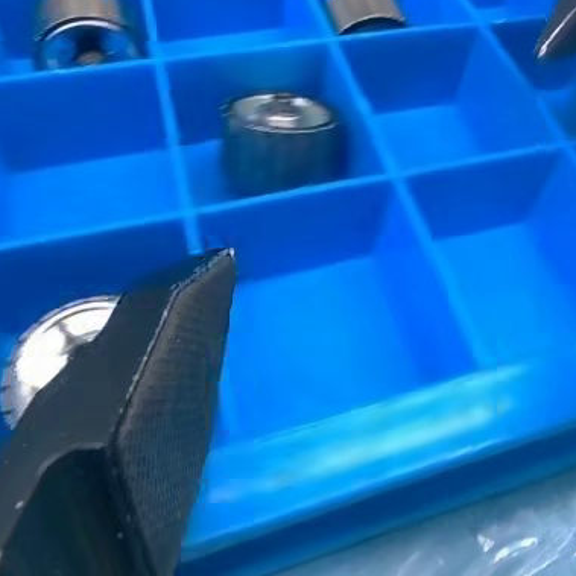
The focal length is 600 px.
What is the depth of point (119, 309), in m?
0.075
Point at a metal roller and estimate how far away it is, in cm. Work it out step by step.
Location: (359, 6)
Endpoints: (329, 11), (395, 3)
Apparent size = sqrt((395 - 329)^2 + (11 - 3)^2) = 66 px
Physical size: about 2.4 cm
Depth = focal length * physical size / apparent size = 600 * 2.4 / 66 = 21.8 cm
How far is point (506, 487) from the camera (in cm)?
13.5
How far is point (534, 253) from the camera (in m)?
0.193
